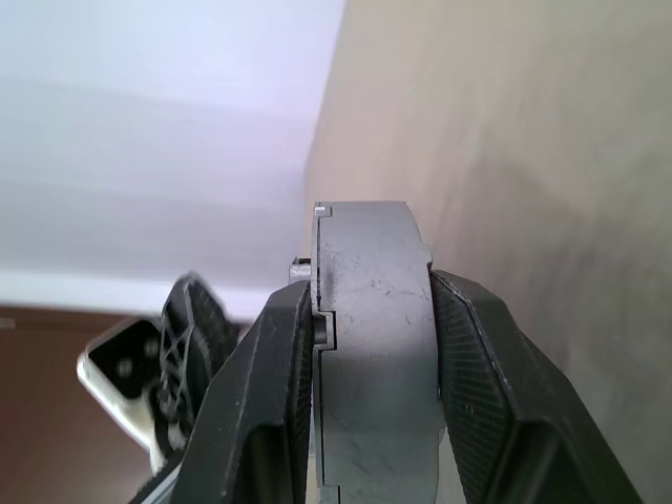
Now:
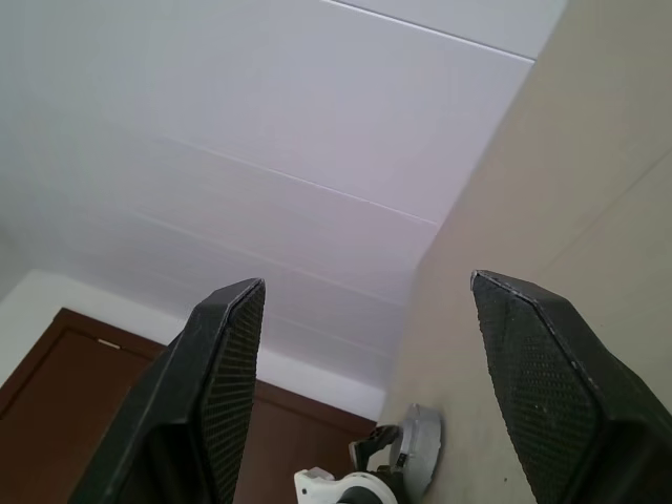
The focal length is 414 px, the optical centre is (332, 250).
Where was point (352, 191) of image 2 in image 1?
[215, 99]
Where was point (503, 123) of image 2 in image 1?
out of view
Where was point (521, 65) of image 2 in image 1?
out of view
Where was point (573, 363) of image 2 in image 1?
on the gripper
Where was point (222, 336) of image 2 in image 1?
on the gripper
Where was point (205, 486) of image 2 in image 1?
on the gripper
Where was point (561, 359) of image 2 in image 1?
on the gripper
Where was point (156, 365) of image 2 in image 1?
on the gripper
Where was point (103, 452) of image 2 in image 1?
on the gripper
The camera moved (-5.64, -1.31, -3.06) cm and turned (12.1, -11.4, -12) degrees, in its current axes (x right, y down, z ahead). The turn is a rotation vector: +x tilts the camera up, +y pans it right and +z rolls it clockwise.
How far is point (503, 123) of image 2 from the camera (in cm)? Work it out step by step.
In image 1: out of view, so can't triangulate
Estimated depth ≈ 61.3 cm
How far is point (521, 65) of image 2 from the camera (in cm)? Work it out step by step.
In image 1: out of view, so can't triangulate
Estimated depth ≈ 58.9 cm
